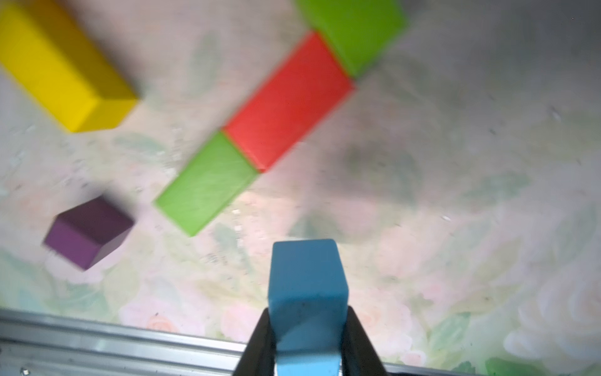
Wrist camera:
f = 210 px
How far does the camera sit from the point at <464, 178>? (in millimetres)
137

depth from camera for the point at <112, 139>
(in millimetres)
138

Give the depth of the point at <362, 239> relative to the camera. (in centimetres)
15.6

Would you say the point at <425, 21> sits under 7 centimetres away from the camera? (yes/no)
No.

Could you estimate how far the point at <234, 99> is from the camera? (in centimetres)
12.6

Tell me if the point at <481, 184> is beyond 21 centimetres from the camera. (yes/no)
No.

